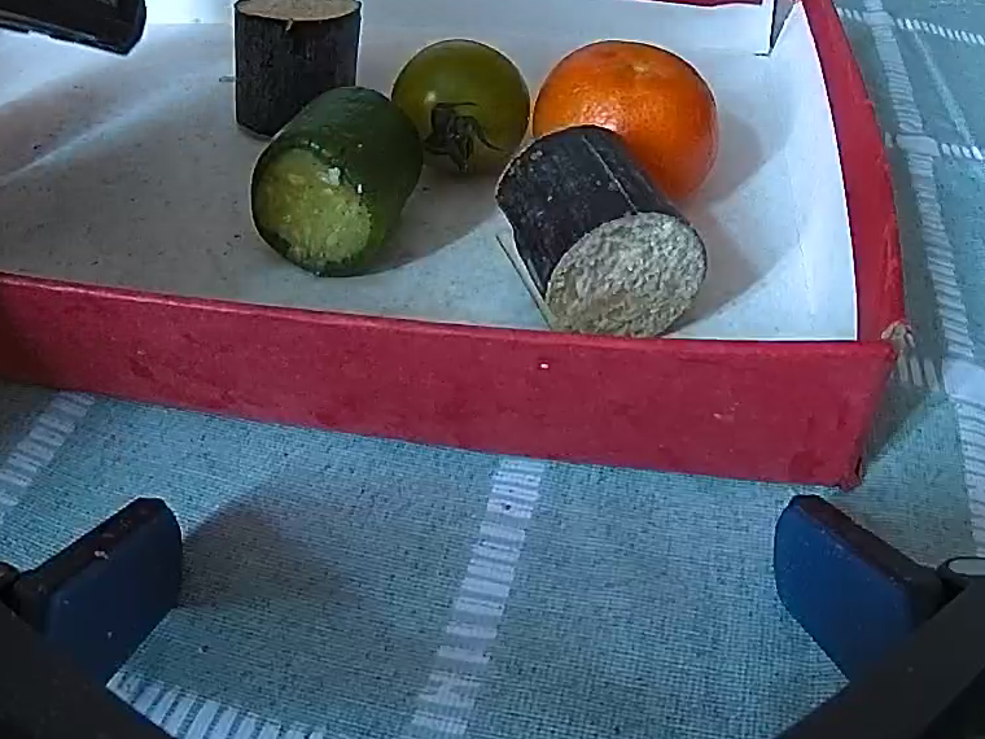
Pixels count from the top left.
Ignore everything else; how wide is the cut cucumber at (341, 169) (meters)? The real width of the cut cucumber at (341, 169) is roughly 0.033 m.
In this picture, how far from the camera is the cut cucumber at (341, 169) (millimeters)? In this image, the depth of the cut cucumber at (341, 169) is roughly 203 mm.
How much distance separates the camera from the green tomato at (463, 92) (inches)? The depth of the green tomato at (463, 92) is 9.1 in.
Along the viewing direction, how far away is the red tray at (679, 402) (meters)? Along the camera's viewing axis, the red tray at (679, 402) is 0.155 m out.
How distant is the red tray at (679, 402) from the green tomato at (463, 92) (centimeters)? The vector from the green tomato at (463, 92) to the red tray at (679, 402) has a length of 10.6 cm.
